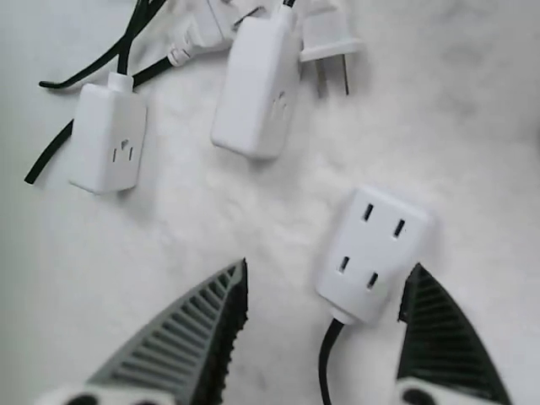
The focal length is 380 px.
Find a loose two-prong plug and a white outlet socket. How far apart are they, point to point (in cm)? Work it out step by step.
Loose two-prong plug: at (329, 40), depth ≈ 13.7 cm
White outlet socket: at (371, 251), depth ≈ 14.5 cm
Difference across the image ≈ 7.8 cm
Depth difference = 14.5 − 13.7 = 0.8 cm
Distance = √(difference across the image² + depth difference²) = √(7.8² + 0.8²) = 7.8 cm
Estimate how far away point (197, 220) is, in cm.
17.1
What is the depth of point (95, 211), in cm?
19.3
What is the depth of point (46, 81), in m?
0.186
